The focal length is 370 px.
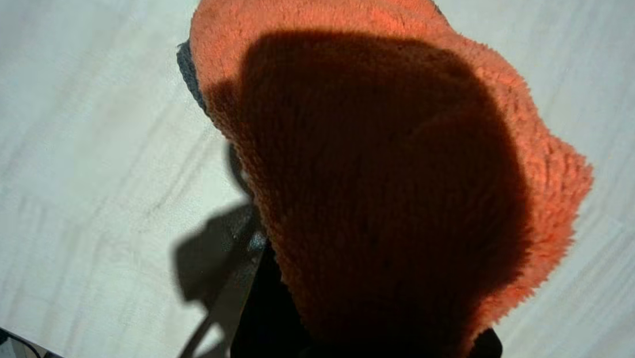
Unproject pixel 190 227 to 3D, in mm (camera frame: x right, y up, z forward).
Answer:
(-63, -24, 184)

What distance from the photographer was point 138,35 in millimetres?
172

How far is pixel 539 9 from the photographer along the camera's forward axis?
17.0cm

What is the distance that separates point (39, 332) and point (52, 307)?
1.7cm

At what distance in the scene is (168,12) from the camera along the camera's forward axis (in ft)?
0.560

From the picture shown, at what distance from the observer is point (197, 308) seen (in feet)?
0.621

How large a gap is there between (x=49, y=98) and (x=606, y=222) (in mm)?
279

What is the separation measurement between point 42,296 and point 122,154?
87 mm

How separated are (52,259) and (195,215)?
0.078 meters

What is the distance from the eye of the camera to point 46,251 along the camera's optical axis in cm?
18.5

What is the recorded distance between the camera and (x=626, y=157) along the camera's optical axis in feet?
0.586

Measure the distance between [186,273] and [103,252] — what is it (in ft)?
0.142

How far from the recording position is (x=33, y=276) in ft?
0.614

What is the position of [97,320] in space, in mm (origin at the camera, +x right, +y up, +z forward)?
(-115, -74, 190)

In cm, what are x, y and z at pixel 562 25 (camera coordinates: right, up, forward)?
(11.3, 7.1, 17.1)

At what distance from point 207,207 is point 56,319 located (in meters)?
0.102

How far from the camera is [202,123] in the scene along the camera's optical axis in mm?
178

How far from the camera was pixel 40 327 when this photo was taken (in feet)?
0.626
